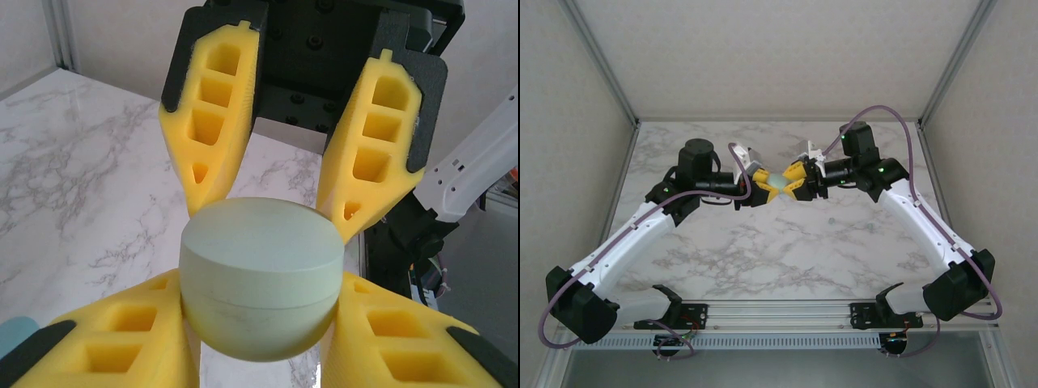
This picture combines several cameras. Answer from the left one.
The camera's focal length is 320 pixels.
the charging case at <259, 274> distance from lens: 6.0 centimeters
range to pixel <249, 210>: 8.4 centimeters
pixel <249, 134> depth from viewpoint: 13.2 centimeters
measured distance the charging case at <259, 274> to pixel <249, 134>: 8.2 centimeters
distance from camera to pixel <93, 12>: 67.3 centimeters
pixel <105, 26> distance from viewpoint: 68.9 centimeters
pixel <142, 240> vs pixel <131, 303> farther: pixel <142, 240>
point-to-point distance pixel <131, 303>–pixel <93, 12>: 80.4 centimeters
